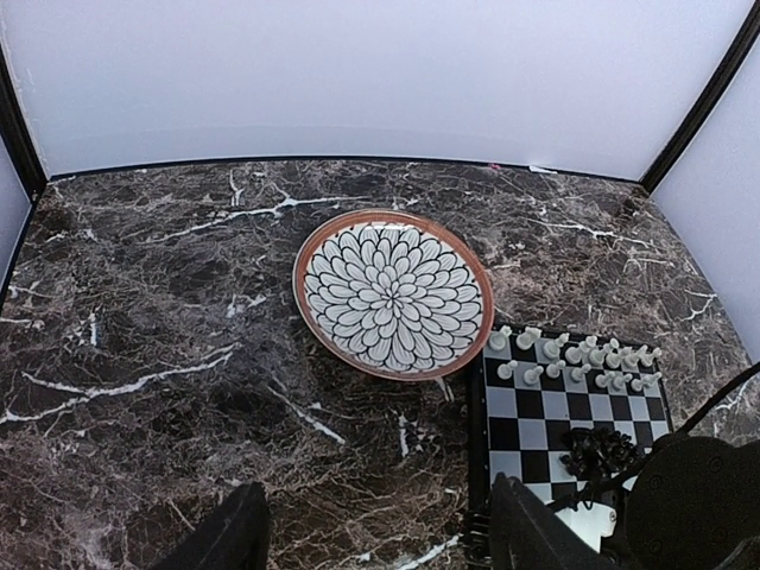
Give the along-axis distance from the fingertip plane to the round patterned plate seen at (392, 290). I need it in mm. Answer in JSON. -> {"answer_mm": 329}
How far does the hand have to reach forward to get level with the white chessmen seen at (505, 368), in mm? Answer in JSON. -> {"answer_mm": 250}
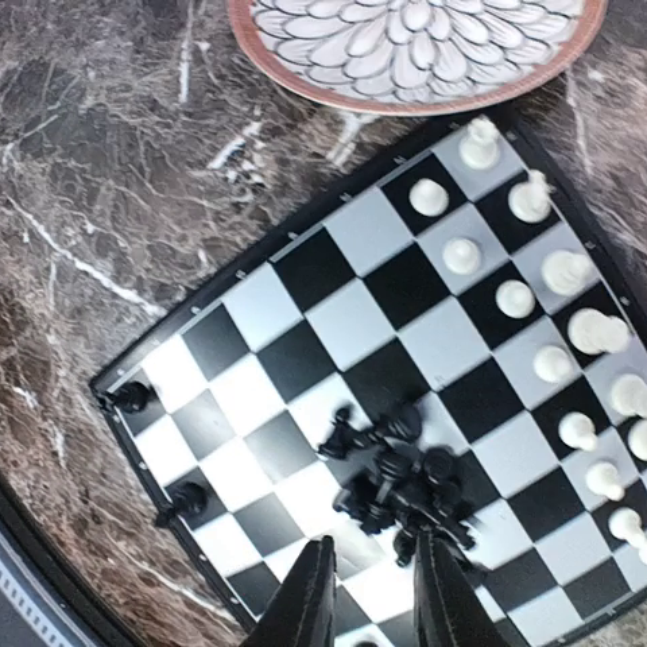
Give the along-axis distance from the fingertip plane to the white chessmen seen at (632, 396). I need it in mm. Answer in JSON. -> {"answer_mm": 92}
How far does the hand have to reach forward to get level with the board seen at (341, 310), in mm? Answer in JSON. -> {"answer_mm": 136}
